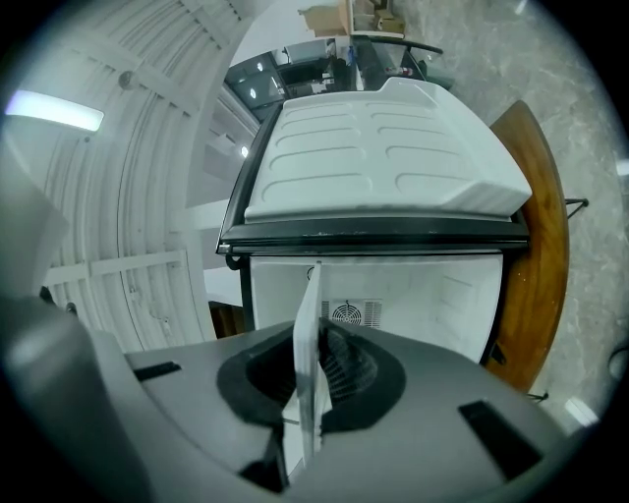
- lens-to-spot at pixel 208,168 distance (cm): 376.9
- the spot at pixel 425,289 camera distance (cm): 34.9
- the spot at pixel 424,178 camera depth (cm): 16.2
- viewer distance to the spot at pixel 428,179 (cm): 16.1
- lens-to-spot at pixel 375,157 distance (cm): 18.7
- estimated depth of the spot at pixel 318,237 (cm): 15.4
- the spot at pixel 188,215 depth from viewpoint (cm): 125.8
